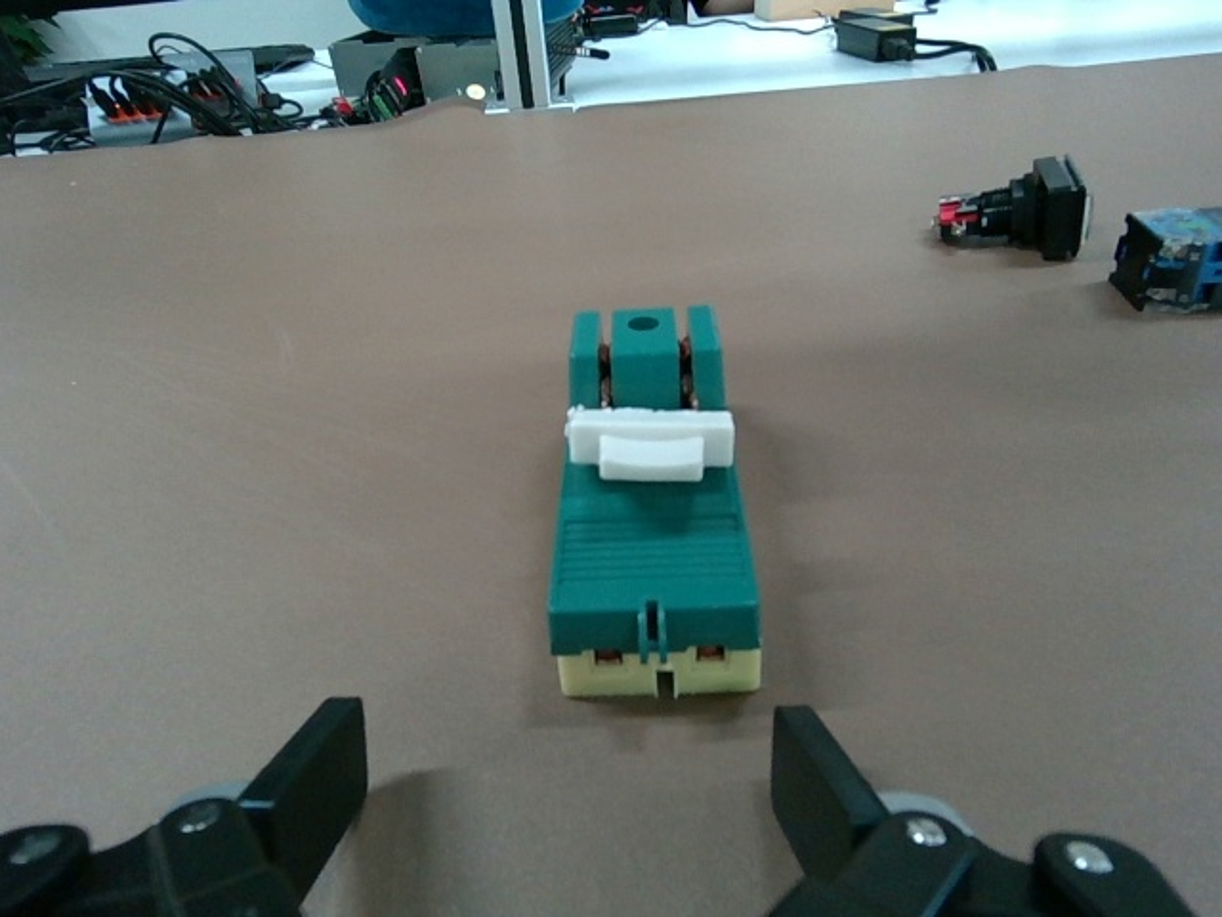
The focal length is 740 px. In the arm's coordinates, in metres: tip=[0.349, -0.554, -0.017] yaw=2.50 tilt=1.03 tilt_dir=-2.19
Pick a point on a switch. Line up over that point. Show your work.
Switch: at (653, 516)
Spot straight below the gripper: (570, 746)
Gap right in the picture ≈ 0.022 m
Gap up in the picture ≈ 0.033 m
Picture right, in the arm's axes = (cos(yaw), sin(yaw)) = (cos(2.50), sin(2.50)) = (-0.801, 0.598)
Picture up, in the arm's axes = (-sin(yaw), cos(yaw)) = (-0.598, -0.801)
Move = gap right × picture right + gap up × picture up = 0.022 × (-0.801, 0.598) + 0.033 × (-0.598, -0.801) = (-0.037, -0.013) m
Goal = tip + move = (0.349, -0.554) + (-0.037, -0.013) = (0.312, -0.567) m
Length of the move = √((-0.037)² + (-0.013)²) = 0.039 m
Lined up before the move (within 0.02 m)? 0.039 ≥ 0.02, so no
